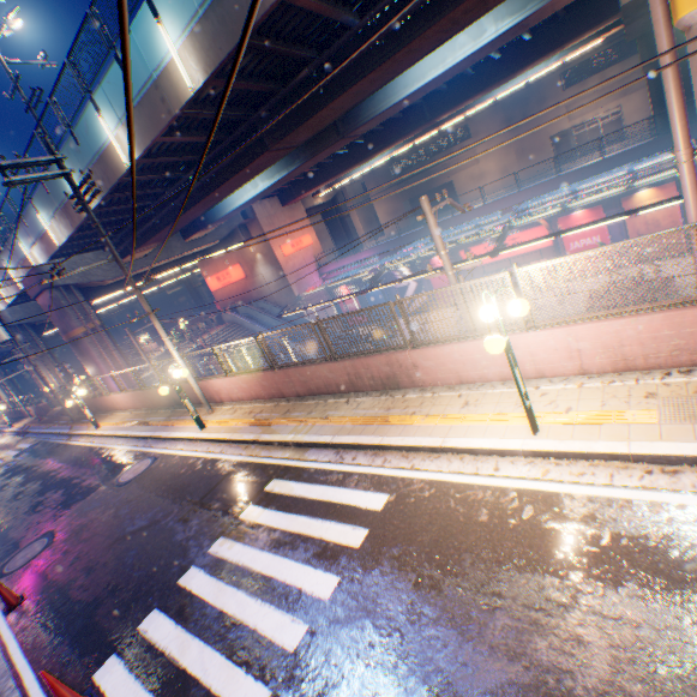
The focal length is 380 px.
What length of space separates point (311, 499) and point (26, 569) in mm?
8175

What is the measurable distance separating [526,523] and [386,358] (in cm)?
483

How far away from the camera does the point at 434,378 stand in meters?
8.71

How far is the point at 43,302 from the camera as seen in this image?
24.7 m

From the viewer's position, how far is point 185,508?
9181 mm

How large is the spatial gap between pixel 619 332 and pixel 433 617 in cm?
510

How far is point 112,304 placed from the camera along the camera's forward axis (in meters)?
39.2

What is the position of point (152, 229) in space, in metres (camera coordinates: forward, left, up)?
(21.67, 11.10, 6.77)

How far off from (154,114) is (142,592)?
13635mm

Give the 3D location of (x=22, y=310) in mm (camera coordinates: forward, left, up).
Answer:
(32608, 27718, 3304)

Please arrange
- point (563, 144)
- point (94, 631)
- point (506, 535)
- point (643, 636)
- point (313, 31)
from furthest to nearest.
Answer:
1. point (563, 144)
2. point (313, 31)
3. point (94, 631)
4. point (506, 535)
5. point (643, 636)

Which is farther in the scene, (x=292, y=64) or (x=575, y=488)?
(x=292, y=64)

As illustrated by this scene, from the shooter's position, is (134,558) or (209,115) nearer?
(134,558)

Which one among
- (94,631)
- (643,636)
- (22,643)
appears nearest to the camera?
(643,636)

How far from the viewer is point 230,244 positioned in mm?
34237

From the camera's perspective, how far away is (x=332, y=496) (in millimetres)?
7243

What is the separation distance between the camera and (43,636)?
7151 mm

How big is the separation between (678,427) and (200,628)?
727 centimetres

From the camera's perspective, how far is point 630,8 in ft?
56.9

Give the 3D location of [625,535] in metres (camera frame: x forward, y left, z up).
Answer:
(4.39, -3.13, -2.11)

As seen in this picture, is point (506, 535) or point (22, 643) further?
point (22, 643)

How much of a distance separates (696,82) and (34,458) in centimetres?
2882

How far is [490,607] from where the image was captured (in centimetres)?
432
